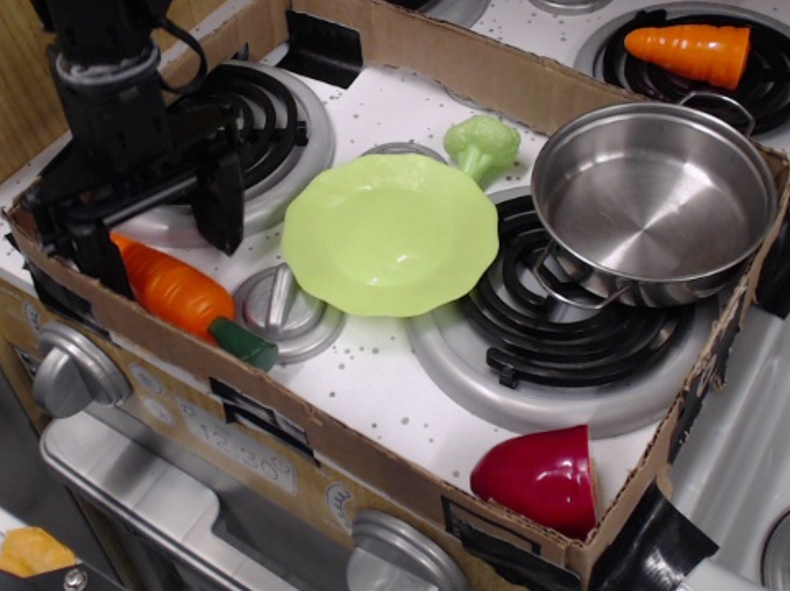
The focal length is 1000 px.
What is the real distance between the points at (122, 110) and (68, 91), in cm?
3.1
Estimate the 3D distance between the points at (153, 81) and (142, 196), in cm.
5.5
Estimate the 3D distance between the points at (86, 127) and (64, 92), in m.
0.018
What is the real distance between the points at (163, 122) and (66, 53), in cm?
4.9
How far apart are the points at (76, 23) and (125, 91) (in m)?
0.033
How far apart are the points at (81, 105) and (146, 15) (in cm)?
5.1
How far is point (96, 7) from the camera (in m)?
0.374
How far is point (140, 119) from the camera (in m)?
0.406
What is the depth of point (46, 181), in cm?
40.8
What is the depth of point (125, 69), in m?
0.385
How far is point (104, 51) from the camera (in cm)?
38.5
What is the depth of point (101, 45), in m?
0.383
